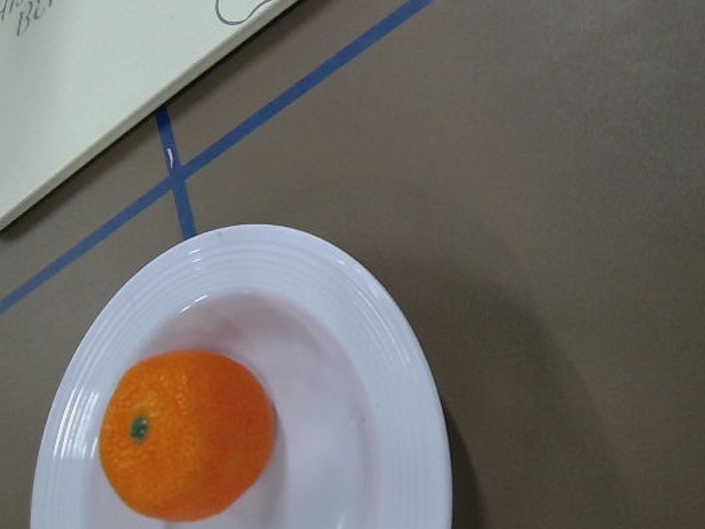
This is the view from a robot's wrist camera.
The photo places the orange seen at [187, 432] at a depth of 24 centimeters.
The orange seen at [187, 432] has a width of 7 centimeters.
